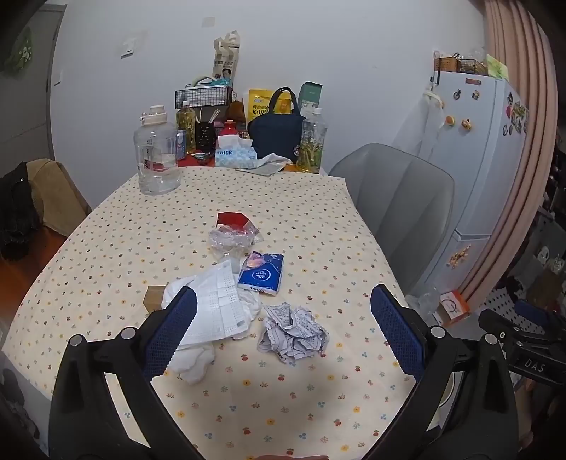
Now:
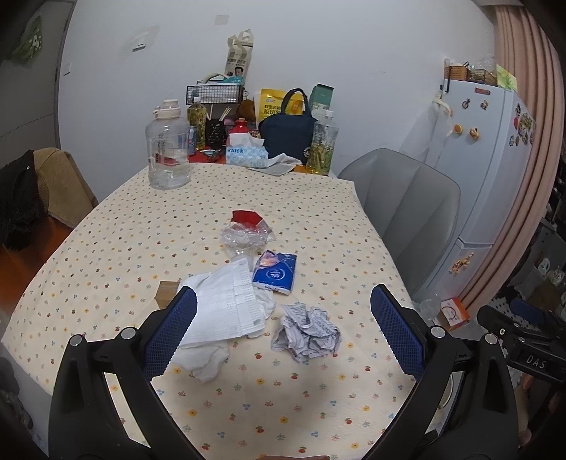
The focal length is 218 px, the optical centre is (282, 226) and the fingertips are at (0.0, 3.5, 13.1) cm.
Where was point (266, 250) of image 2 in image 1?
[252, 251]
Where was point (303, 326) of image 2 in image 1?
[285, 327]
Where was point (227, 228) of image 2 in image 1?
[214, 231]
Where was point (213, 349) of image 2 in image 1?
[199, 351]
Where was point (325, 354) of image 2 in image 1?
[312, 354]
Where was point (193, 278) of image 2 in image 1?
[179, 281]
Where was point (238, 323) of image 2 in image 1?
[221, 325]
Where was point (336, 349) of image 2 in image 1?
[323, 349]
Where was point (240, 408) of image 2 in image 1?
[227, 410]
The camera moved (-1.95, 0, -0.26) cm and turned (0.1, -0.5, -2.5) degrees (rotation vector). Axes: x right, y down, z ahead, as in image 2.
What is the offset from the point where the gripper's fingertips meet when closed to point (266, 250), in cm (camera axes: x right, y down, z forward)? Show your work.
Match in image 1: (252, 251)
Lens distortion: small
Without the rotation = (252, 251) rotated by (-0.1, 0.5, 2.5) degrees = (253, 250)
Disparity in x = 253 - 266 = -13 px
Pixels from centre = 253 - 282 = -29 px
Depth = (focal length * move right - pixels from centre * move ahead) / disparity = (218 * (-1.95) - (-29) * (-0.26)) / (-13) = (-425.1 - 7.54) / (-13) = -432.64 / (-13) = 33.3 cm
Right of the camera = (x - centre x) * depth / focal length = (266 - 282) * 33.3 / 218 = -2.4 cm
Down from the camera = (y - centre y) * depth / focal length = (250 - 226) * 33.3 / 218 = 3.7 cm
Offset = (right, down, depth) - fingertips = (-2.4, 3.7, 33.3) - (0.0, 3.5, 13.1) = (-2.4, 0.2, 20.2) cm
If I closed now, would that point be between the fingertips? no
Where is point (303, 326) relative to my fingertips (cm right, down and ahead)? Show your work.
Match in image 1: (285, 327)
Lens distortion: small
Without the rotation = (285, 327) rotated by (-0.1, 0.5, 2.5) degrees = (282, 328)
Disparity in x = 282 - 303 = -21 px
Pixels from centre = 282 - 282 = 0 px
Depth = (focal length * move right - pixels from centre * move ahead) / disparity = (218 * (-1.95) - 0 * (-0.26)) / (-21) = (-425.1 - 0) / (-21) = -425.1 / (-21) = 20.2 cm
Right of the camera ≈ 2.1 cm
Down from the camera ≈ 10.1 cm
Offset = (right, down, depth) - fingertips = (2.1, 10.1, 20.2) - (0.0, 3.5, 13.1) = (2.1, 6.6, 7.1) cm
If I closed now, would that point be between the fingertips? no
